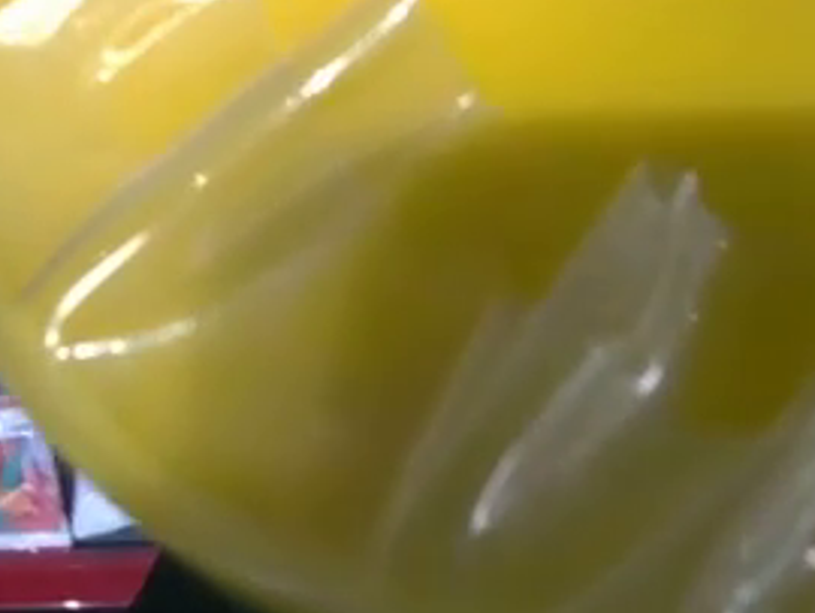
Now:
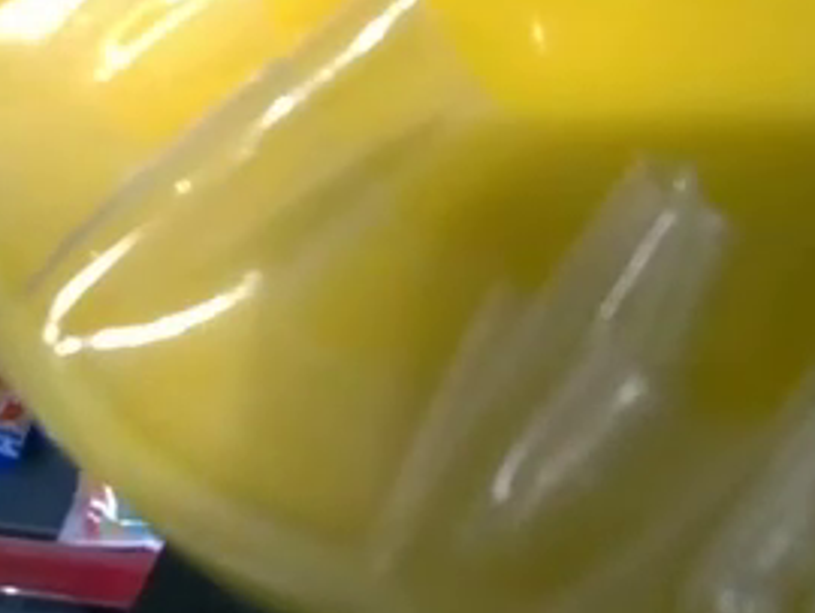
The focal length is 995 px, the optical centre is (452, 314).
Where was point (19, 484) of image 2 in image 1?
out of view
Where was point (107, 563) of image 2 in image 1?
out of view
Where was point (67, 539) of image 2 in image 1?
out of view
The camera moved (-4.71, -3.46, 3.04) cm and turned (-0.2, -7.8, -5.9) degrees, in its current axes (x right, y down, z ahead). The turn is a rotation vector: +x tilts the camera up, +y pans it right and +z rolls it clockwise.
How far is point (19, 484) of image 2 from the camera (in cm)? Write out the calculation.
Same point in image 1: out of view, so can't triangulate
Depth by eye ~ 64.6 cm
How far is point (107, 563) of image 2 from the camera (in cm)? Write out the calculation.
Same point in image 1: out of view, so can't triangulate
Depth by eye ~ 63.3 cm
